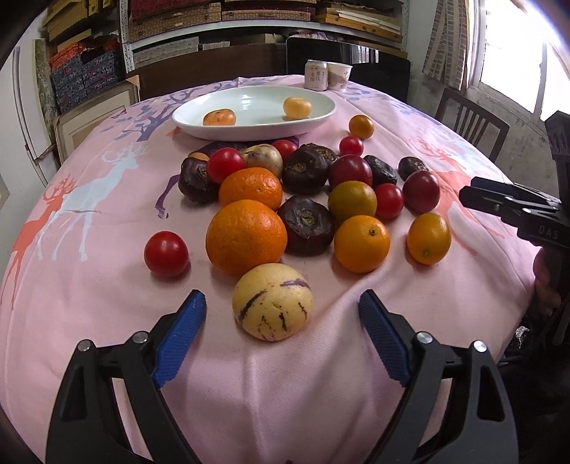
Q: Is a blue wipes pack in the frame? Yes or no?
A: no
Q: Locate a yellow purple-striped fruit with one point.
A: (272, 302)
